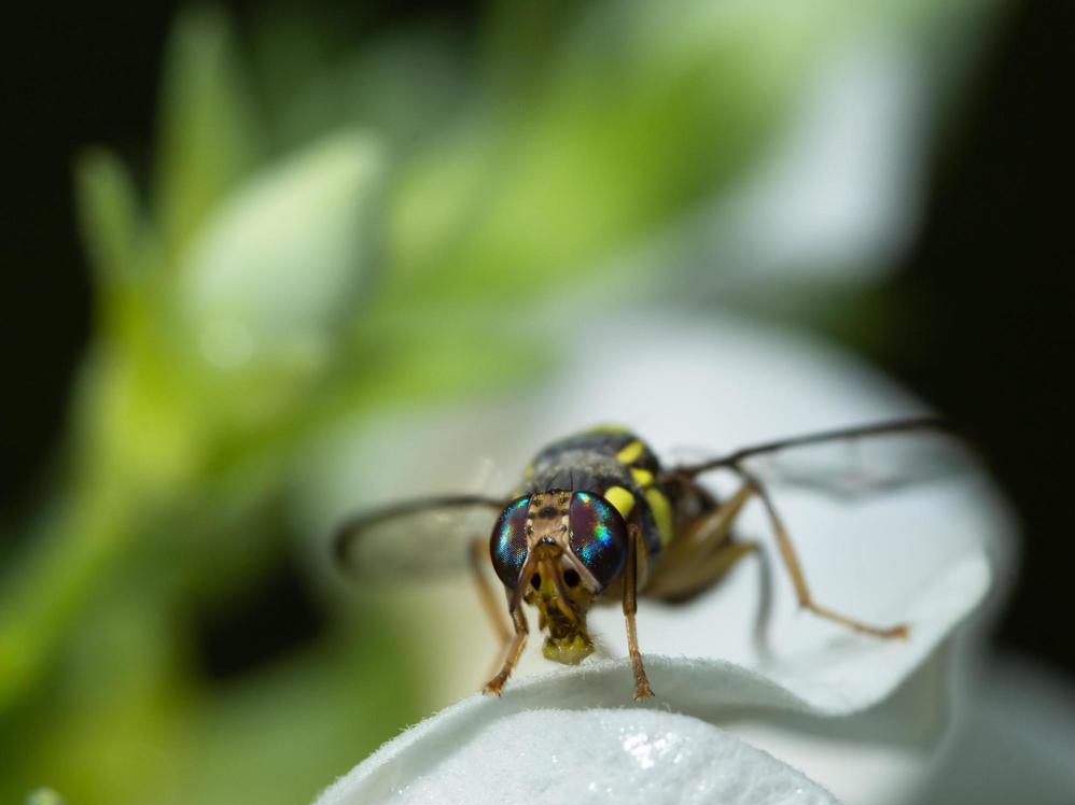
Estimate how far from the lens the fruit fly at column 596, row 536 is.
roughly 6.5 centimetres
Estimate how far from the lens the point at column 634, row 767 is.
roughly 5.9 centimetres
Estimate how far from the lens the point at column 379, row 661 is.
roughly 9.2 centimetres
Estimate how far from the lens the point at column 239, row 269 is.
roughly 8.1 centimetres
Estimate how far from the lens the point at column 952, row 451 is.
roughly 7.3 centimetres
